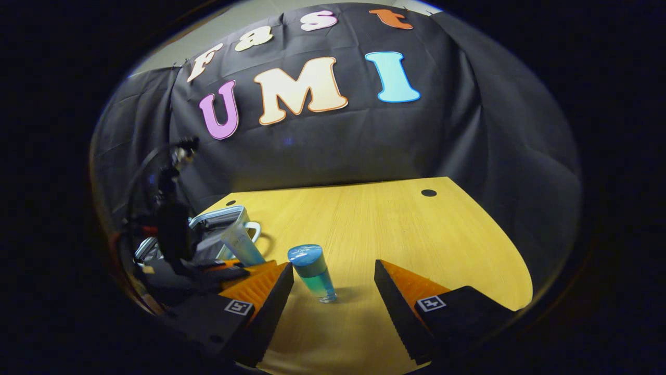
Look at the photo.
**Going by depth from the camera, is the upright blue-capped green bottle at x=311, y=273 the nearer one relative to the yellow wooden table at x=395, y=229? True or false?**
True

**i need the depth for the spot at pixel x=319, y=234**
0.432 m

**Given the spot at pixel x=361, y=238 and the spot at pixel x=380, y=74, return the one closer to the camera.**
The spot at pixel x=361, y=238

**Depth-wise, the spot at pixel x=406, y=297 or the spot at pixel x=412, y=223: which comes first?**
The spot at pixel x=406, y=297

**What's the distance to the spot at pixel x=340, y=154 from the camera position?**
0.646 m

